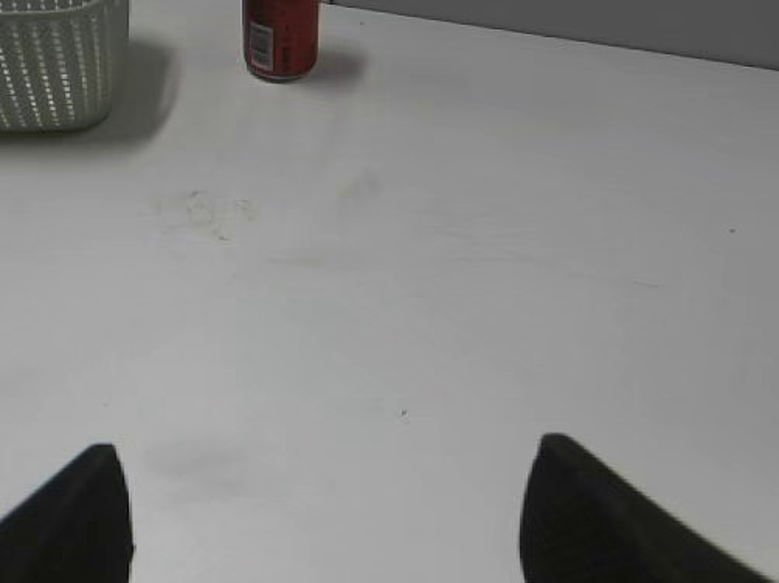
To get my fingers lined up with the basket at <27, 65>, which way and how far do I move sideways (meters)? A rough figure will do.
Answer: Left: 0.18m
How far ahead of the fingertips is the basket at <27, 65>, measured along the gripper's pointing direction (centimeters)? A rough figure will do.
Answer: 39cm
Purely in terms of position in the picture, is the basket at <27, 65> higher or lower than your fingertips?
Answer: Higher
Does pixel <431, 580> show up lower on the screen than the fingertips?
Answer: Yes
